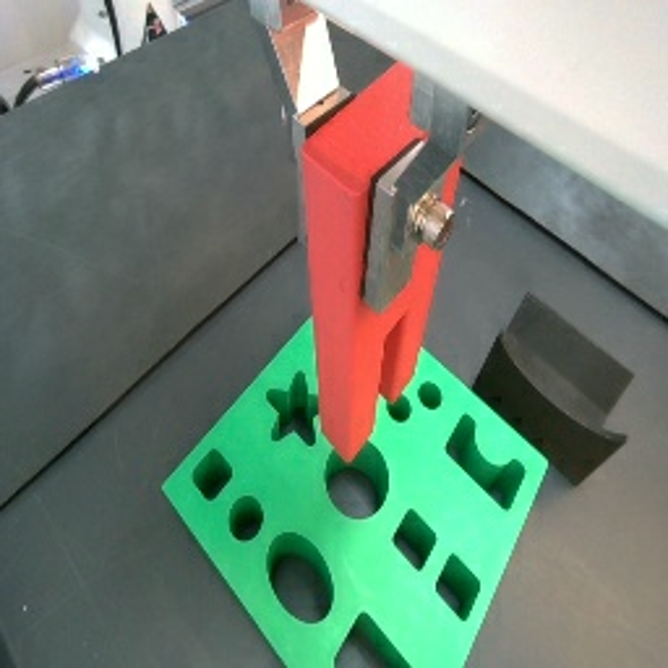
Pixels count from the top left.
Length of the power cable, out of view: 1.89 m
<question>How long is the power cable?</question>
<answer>The power cable is 1.89 m long.</answer>
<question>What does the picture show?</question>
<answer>A robot gripper is holding a red block over a green shape-sorting board on a grey surface.</answer>
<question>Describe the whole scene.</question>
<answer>A metal gripper holds a red, forked block above a green board with cutouts of various shapes. A dark block with a curved side lies on the grey surface beside the board. Dark grey panels stand around the work area.</answer>
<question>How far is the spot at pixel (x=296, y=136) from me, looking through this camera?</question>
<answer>Around 13.2 centimetres.</answer>
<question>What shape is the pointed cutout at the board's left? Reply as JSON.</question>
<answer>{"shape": "star"}</answer>
